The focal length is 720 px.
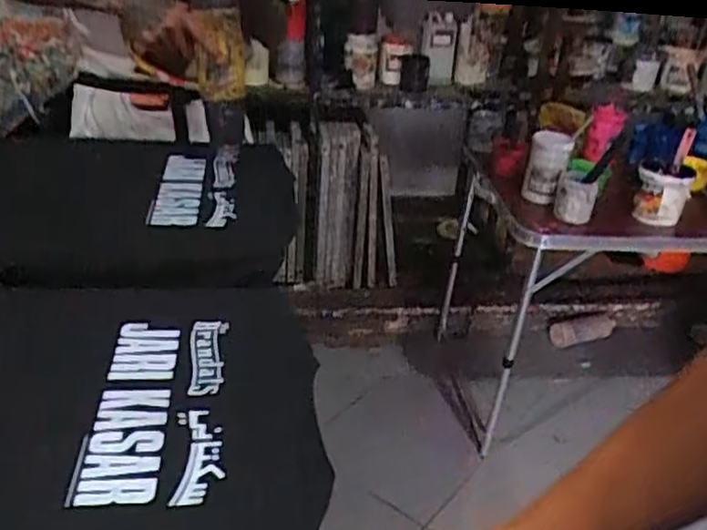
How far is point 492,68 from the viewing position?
216.6cm

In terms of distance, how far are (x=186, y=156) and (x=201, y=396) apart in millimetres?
548

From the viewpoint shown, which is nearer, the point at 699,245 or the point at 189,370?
the point at 189,370

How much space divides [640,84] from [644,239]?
0.679 metres

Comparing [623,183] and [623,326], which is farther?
[623,326]

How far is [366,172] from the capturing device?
2.075 m

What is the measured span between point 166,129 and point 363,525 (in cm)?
106.0

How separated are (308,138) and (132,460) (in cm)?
116.4

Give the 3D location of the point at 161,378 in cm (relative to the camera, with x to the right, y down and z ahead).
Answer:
(-19.0, 11.2, 71.0)

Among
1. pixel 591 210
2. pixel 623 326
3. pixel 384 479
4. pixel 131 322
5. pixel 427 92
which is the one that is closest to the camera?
pixel 131 322

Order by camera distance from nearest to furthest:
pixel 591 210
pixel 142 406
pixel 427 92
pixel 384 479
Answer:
pixel 142 406 → pixel 591 210 → pixel 384 479 → pixel 427 92

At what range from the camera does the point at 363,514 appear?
1.710 meters

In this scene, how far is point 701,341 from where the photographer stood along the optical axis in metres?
2.260

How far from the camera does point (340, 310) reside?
2315 mm

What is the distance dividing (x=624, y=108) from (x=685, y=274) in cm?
59.0

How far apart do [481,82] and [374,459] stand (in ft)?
3.702

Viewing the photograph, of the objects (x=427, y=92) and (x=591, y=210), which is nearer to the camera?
(x=591, y=210)

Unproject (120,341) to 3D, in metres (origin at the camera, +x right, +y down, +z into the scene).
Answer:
(-0.244, 0.080, 0.753)

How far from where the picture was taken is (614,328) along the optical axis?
2320 millimetres

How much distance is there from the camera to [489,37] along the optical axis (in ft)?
6.949

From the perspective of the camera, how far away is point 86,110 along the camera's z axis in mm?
1165

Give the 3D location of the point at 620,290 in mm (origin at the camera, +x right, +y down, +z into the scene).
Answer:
(903, 85, 2425)

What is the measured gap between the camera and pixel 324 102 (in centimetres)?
171.2
